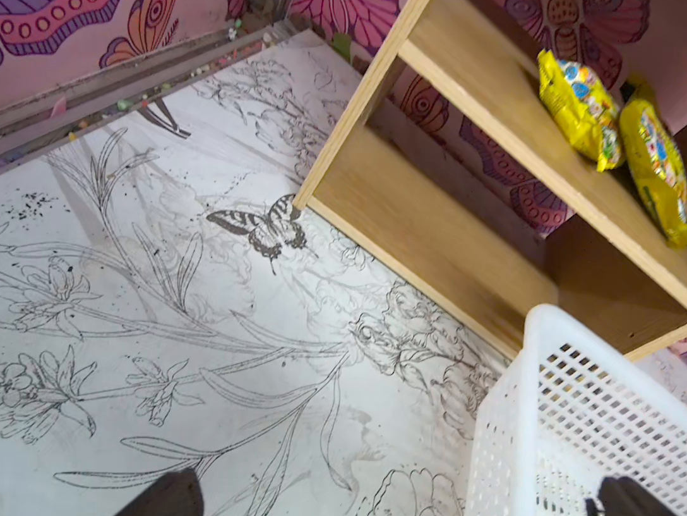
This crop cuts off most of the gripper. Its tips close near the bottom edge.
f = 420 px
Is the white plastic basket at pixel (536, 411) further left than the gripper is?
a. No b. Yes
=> a
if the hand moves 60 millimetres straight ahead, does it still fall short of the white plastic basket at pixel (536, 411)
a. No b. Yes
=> b
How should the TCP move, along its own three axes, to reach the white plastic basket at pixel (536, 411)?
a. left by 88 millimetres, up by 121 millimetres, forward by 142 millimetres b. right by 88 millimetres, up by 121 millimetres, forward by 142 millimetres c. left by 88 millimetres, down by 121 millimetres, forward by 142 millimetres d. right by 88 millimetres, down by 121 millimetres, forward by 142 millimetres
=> d
